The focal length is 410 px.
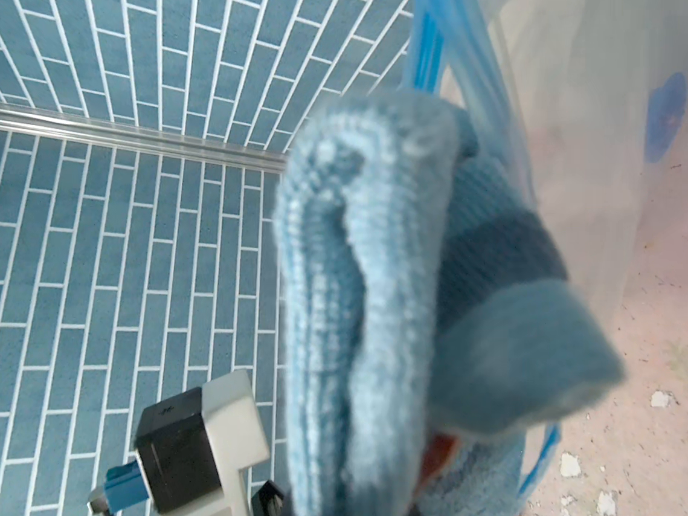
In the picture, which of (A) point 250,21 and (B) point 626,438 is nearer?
(B) point 626,438

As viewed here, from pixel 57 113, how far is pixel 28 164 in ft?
0.317

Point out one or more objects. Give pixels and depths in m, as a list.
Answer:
- folded light-blue towel (357, 296): 0.068 m

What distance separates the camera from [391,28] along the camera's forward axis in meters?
0.540

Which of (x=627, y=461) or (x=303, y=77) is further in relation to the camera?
(x=303, y=77)

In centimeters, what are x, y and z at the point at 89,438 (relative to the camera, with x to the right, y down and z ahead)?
(-41.1, 26.9, 66.9)

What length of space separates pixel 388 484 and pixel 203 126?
2.617 feet

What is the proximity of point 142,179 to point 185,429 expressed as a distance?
28.78 inches

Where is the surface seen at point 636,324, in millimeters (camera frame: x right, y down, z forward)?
(223, 46, 317)

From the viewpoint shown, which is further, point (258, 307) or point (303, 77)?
point (258, 307)

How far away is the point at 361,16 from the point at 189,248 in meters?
0.502

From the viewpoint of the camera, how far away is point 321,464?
6.7 centimetres

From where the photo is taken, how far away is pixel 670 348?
0.295m

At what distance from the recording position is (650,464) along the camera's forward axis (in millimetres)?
304

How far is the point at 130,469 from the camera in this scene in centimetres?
16.3

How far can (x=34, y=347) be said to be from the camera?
662 mm

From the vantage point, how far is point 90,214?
72.9 cm

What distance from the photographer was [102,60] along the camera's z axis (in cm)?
58.4
